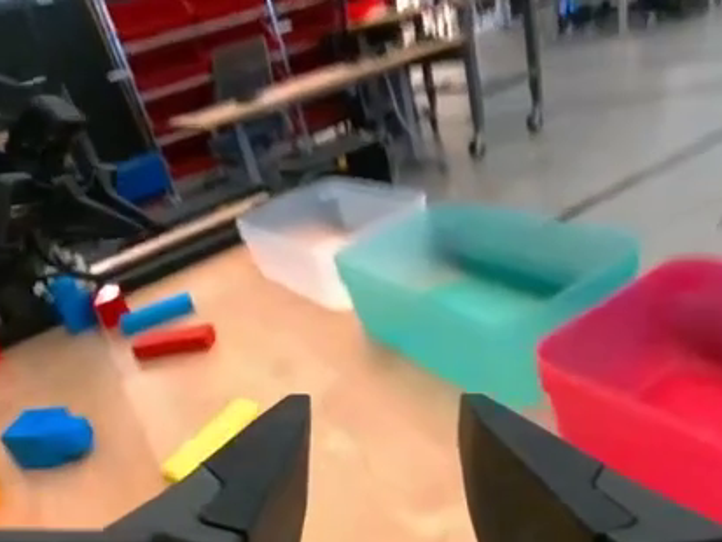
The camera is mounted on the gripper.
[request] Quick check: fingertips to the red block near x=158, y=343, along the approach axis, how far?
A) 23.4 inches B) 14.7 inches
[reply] B
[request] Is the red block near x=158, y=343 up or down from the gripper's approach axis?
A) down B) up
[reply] A
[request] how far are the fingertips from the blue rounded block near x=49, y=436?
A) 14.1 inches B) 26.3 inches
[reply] A
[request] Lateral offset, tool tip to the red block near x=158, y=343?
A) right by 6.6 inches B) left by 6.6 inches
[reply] B
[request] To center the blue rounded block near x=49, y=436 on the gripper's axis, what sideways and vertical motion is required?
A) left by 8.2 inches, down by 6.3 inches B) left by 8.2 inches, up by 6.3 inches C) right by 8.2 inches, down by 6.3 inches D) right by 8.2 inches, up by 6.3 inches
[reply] A
